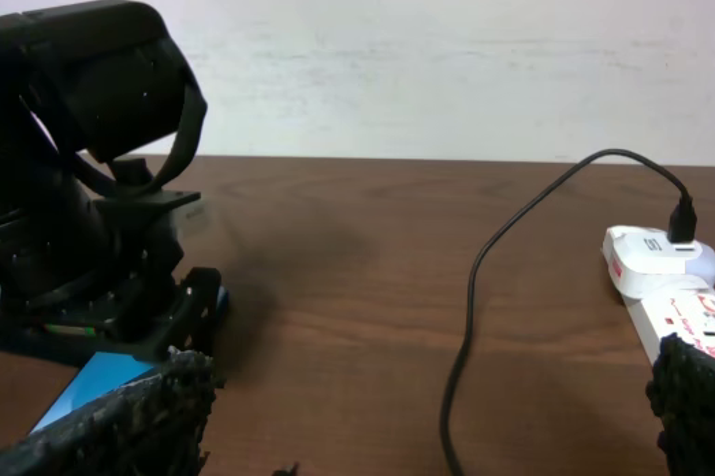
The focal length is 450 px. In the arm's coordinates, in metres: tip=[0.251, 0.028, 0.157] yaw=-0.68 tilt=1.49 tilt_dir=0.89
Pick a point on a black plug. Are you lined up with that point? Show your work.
Black plug: pixel (684, 218)
Spot straight below the gripper: below the picture
Error right in the picture ≈ 0.192 m
Error up in the picture ≈ 0.222 m
Picture right, in the arm's axes = (cos(yaw), sin(yaw)) = (cos(-0.68), sin(-0.68)) = (0.778, -0.629)
Picture up, in the arm's axes = (-sin(yaw), cos(yaw)) = (0.629, 0.778)
Move = error right × picture right + error up × picture up = 0.192 × (0.778, -0.629) + 0.222 × (0.629, 0.778) = (0.289, 0.052) m
Target = tip + move = (0.251, 0.028) + (0.289, 0.052) = (0.540, 0.080) m
Length of the move = √(0.289² + 0.052²) = 0.294 m
Lined up (within 0.02 m)? 0.294 ≥ 0.02, so no
